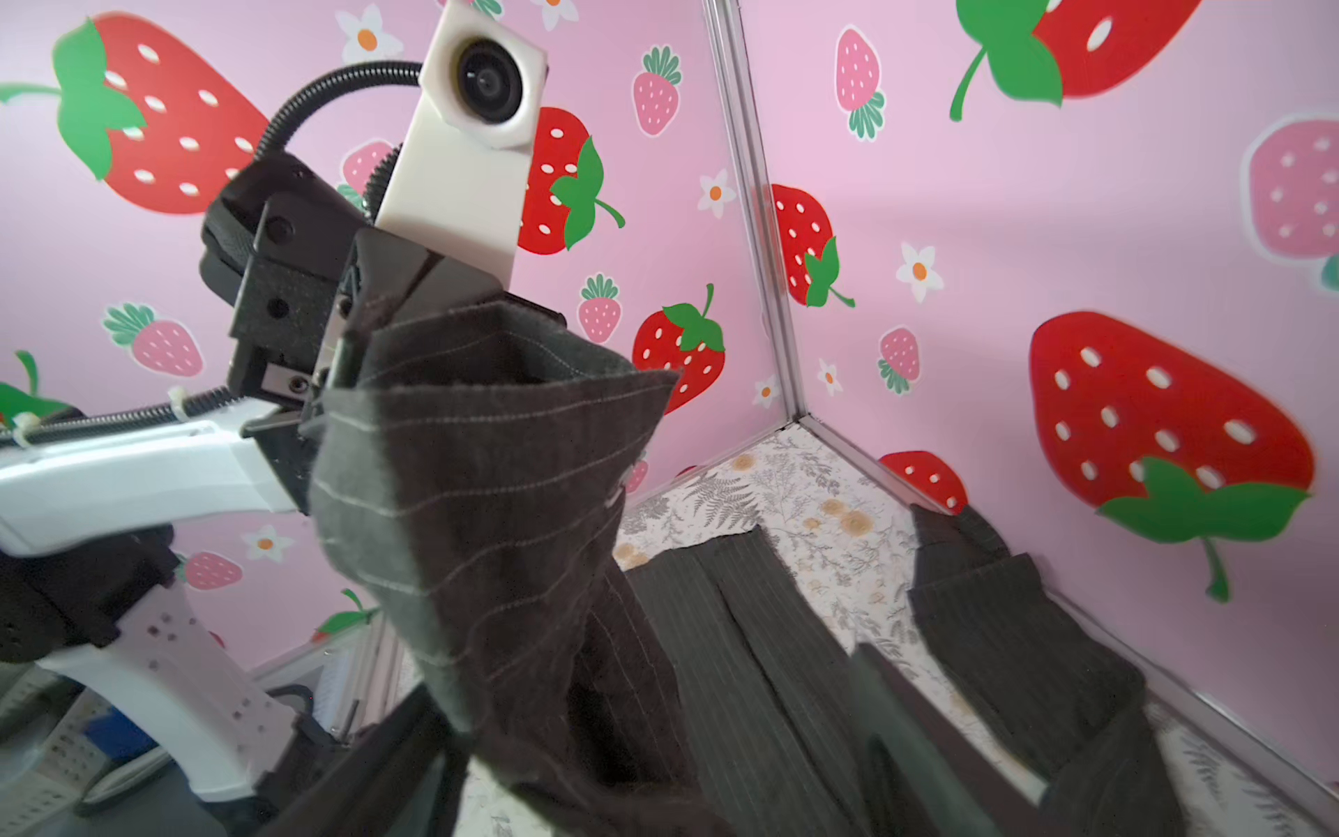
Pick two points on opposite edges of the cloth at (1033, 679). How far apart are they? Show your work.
Actual size ≈ 12.3 cm
Edges: (982, 716), (1091, 639)
Apparent size = √((1091 - 982)² + (716 - 639)²) = 133 px
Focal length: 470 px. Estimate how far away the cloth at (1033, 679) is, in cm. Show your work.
Depth = focal length × actual size / apparent size = 470 × 12.3 / 133 = 43.5 cm
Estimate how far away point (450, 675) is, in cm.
6.1
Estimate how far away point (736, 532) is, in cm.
67.2
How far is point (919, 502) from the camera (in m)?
0.623
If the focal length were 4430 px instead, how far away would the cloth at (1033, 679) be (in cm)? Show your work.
Depth = focal length × actual size / apparent size = 4430 × 12.3 / 133 = 409.7 cm
